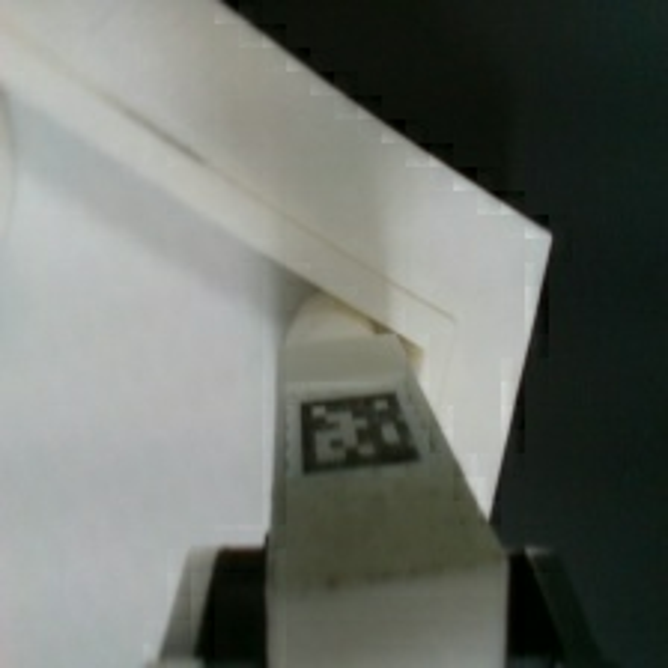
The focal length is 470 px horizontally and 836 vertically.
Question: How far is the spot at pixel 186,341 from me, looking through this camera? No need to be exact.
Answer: ~0.15 m.

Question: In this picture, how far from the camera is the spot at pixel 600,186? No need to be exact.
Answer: ~0.15 m.

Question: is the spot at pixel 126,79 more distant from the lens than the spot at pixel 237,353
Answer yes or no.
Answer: No.

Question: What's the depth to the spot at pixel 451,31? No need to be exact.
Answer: ~0.14 m.

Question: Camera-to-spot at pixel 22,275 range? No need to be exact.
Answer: ~0.14 m.

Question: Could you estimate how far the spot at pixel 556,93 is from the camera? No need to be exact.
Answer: ~0.15 m.

